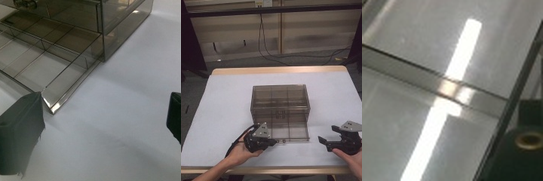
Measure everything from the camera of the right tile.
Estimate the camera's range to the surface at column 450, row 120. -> 4.7 inches
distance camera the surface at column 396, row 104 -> 4.9 inches
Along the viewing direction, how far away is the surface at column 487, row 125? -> 4.6 inches
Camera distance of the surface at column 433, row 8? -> 5.4 inches
